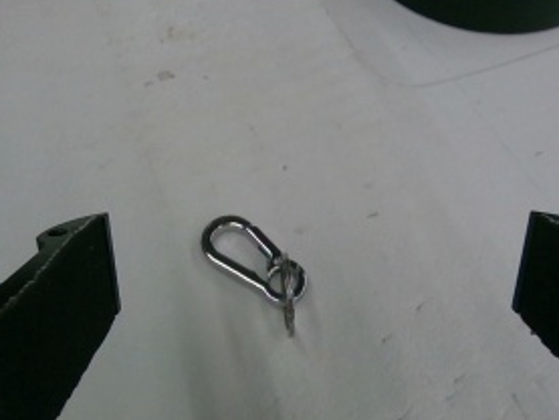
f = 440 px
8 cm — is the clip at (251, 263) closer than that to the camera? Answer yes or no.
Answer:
No
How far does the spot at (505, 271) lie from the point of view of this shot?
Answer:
17.6 cm
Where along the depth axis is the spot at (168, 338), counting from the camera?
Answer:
16.0 cm
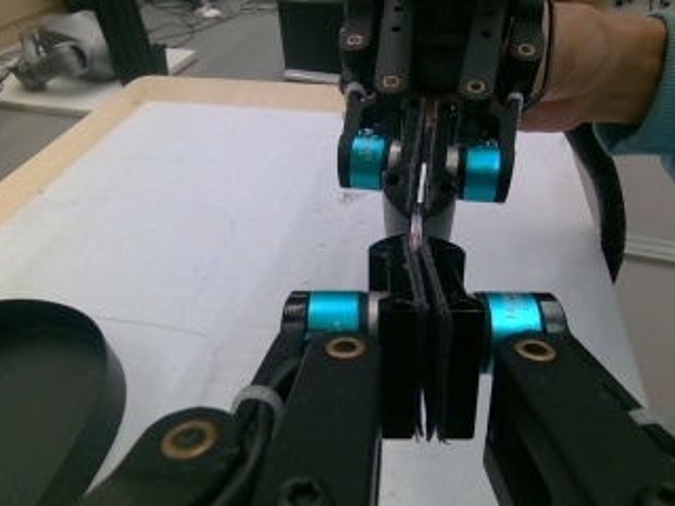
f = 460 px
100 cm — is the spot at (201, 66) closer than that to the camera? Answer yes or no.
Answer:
No
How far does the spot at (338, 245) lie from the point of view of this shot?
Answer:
37.5 cm
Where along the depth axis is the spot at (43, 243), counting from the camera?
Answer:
39.5 cm
